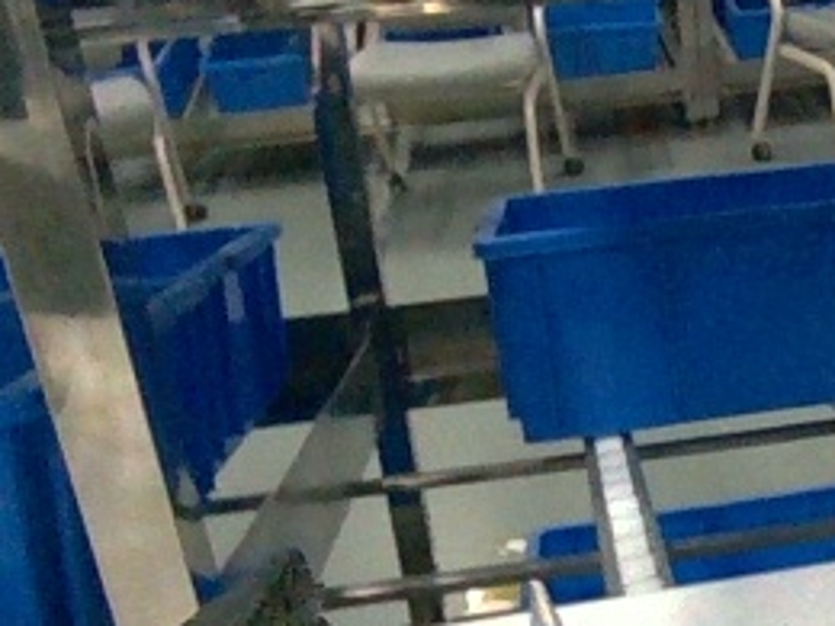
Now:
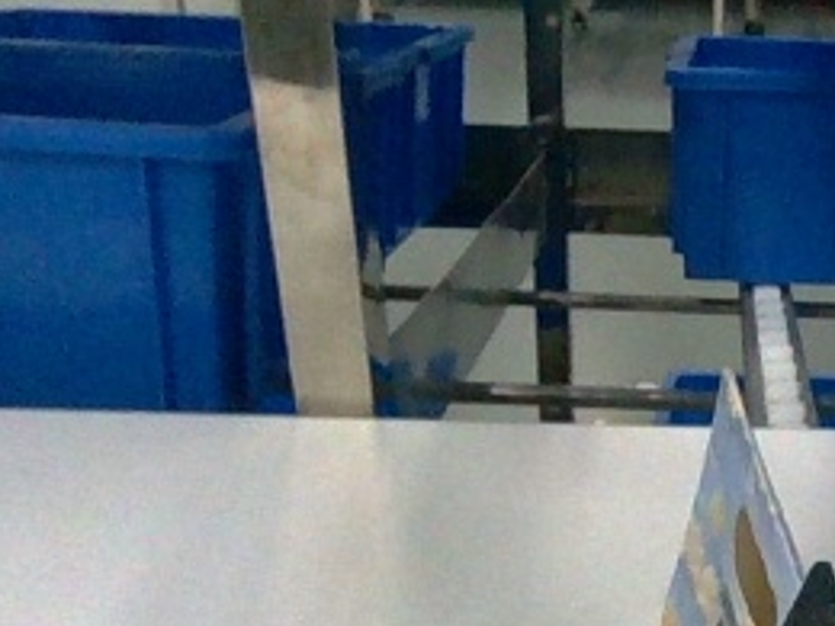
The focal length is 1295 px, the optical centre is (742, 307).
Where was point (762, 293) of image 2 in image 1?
[604, 446]
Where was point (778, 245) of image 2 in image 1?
[612, 396]
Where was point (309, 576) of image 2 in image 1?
out of view
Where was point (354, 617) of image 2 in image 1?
out of view
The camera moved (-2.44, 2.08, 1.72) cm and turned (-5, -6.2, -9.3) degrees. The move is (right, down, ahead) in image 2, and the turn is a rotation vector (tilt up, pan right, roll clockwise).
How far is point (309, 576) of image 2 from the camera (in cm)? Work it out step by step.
Same point in image 1: out of view, so can't triangulate
Depth by eye ≈ 52.1 cm
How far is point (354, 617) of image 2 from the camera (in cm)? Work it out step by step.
Same point in image 1: out of view, so can't triangulate
Depth by eye ≈ 50.2 cm
